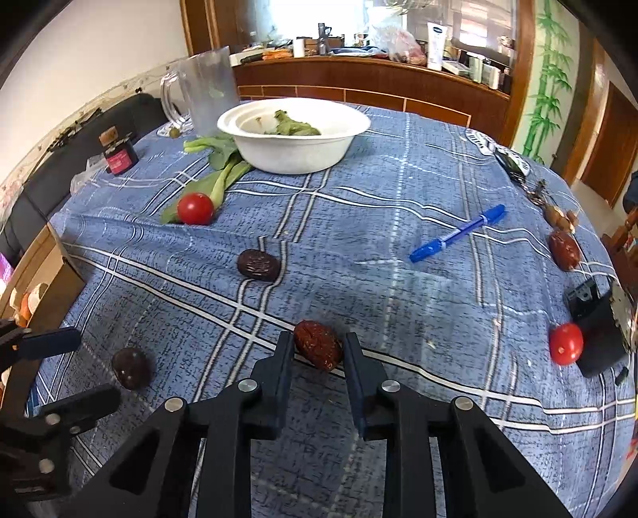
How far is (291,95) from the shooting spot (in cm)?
72.4

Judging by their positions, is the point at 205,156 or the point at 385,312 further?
the point at 205,156

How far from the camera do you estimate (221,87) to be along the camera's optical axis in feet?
0.792

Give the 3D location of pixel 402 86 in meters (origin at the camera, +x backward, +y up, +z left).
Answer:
(-0.527, 0.553, -0.256)

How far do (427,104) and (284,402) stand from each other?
79.0cm

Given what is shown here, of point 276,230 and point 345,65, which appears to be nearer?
point 276,230

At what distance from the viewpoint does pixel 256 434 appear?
64 mm

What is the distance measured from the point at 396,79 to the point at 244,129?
0.599m

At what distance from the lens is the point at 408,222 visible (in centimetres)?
17.9

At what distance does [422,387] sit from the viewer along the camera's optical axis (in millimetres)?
109

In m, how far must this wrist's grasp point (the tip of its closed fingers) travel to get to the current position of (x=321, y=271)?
0.045

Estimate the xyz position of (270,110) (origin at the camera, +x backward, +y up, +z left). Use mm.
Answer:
(-244, 199, 54)

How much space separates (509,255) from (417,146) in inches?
7.16

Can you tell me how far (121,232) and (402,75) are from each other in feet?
2.506

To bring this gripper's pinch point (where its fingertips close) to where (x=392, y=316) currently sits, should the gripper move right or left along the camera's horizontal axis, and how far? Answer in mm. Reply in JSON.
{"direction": "right", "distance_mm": 43}

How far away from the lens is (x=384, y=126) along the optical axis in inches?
11.52

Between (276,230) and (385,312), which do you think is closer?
(385,312)

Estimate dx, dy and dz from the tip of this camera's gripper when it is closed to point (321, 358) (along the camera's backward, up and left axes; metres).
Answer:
(0.015, -0.004, -0.002)

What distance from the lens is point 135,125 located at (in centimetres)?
79.1

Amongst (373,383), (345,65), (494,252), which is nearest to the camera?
(373,383)

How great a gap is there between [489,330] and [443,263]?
0.191ft

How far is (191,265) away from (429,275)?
0.161 metres

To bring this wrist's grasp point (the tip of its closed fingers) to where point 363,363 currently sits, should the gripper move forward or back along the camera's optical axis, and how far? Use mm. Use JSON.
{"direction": "back", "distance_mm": 36}

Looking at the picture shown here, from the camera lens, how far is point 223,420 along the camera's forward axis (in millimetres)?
59

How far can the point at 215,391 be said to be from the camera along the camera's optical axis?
115mm

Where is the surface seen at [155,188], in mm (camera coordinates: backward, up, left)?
(-242, 107, 197)

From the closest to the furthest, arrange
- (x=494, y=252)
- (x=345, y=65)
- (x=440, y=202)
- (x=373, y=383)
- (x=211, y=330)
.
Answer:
(x=373, y=383), (x=211, y=330), (x=494, y=252), (x=440, y=202), (x=345, y=65)
